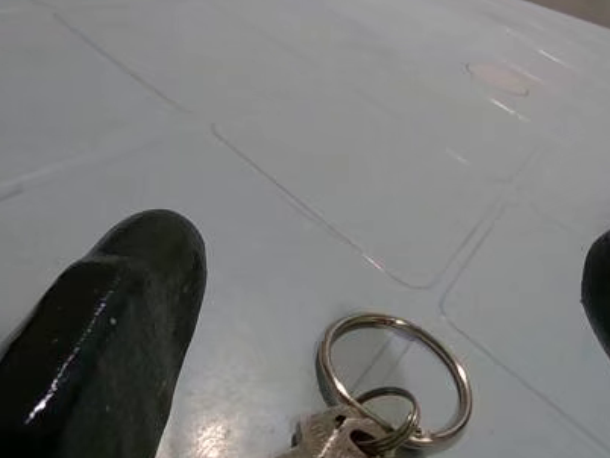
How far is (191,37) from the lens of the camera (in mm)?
310

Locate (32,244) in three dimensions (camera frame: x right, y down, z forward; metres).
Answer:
(-0.069, 0.004, 0.161)

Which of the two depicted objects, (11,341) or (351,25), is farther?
(351,25)

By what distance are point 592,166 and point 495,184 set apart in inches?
4.02

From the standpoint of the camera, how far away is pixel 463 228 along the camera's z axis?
0.235 m

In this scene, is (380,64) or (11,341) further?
(380,64)

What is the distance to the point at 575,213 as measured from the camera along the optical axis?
280mm

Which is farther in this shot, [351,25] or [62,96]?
[351,25]

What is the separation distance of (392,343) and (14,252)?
0.101 metres

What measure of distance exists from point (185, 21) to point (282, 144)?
0.410 ft

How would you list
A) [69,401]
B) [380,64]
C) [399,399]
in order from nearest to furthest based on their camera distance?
[69,401], [399,399], [380,64]

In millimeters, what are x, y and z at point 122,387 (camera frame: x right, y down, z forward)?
(-20, 18, 71)

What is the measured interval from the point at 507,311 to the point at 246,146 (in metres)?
0.113

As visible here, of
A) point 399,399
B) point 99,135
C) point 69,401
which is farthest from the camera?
point 99,135

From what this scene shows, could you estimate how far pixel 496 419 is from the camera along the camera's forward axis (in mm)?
161

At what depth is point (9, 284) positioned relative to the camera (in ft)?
0.489

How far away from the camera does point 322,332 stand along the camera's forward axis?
167mm

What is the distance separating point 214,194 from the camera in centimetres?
20.3

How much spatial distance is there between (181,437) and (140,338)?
6.2 centimetres

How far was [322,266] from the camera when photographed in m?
0.191

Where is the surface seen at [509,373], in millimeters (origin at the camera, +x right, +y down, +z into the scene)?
(60, 42, 176)

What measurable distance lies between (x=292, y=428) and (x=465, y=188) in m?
0.156

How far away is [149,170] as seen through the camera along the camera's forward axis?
20.3 cm
